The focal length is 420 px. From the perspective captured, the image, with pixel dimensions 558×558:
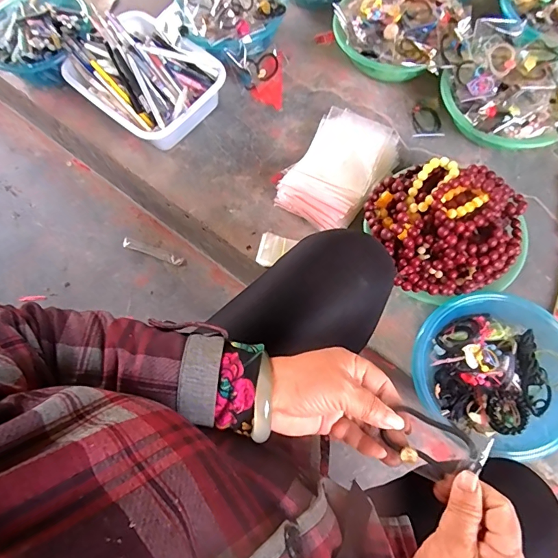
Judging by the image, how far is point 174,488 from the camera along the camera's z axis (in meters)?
0.21

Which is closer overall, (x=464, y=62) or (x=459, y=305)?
(x=459, y=305)

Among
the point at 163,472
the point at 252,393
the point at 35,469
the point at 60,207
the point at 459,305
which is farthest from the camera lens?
the point at 60,207

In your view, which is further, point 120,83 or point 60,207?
point 60,207

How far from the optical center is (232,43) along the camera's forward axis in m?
0.82

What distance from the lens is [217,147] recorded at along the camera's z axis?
818mm

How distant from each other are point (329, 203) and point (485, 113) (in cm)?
30.9

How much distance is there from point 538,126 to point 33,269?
107.5 cm

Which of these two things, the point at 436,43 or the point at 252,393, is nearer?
the point at 252,393

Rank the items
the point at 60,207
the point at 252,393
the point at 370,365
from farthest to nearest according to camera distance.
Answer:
the point at 60,207 → the point at 370,365 → the point at 252,393

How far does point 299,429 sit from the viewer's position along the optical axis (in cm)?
34.4

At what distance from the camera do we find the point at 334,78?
866mm

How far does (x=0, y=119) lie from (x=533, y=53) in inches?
48.78

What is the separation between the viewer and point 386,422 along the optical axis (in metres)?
0.33

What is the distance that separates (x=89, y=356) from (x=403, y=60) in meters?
0.73

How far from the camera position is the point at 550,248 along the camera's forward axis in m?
0.71

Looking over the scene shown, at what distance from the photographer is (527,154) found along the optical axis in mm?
780

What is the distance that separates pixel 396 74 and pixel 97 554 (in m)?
0.86

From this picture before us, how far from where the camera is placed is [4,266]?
1.01 metres

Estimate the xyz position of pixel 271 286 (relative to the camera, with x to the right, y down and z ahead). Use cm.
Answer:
(-0.9, 1.0, 47.6)

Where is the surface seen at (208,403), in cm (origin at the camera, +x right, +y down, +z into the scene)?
(-5.4, 9.5, 31.3)

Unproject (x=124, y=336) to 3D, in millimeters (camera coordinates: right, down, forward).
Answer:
(-123, 46, 329)

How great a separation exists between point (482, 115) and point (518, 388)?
17.75 inches
